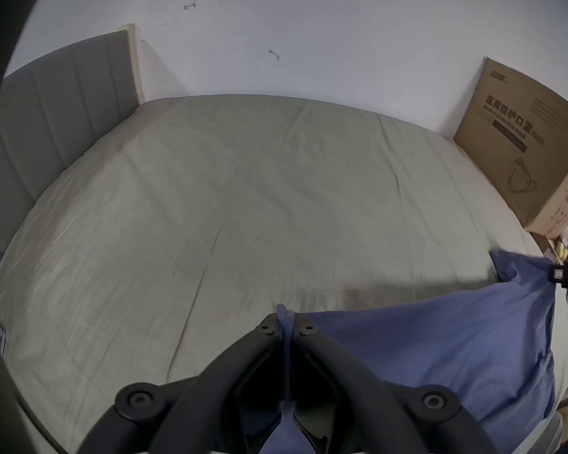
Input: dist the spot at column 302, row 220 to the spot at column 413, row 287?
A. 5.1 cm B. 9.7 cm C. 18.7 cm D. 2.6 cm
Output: C.
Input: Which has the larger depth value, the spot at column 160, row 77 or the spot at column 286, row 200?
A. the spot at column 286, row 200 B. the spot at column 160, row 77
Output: B.
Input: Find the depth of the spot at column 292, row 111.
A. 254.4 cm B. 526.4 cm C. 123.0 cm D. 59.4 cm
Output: D.
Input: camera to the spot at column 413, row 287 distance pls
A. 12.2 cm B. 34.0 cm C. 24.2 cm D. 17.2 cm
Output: C.
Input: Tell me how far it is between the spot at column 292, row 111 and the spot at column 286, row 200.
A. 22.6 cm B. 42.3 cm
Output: B.
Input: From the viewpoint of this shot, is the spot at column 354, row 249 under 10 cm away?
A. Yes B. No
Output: B.
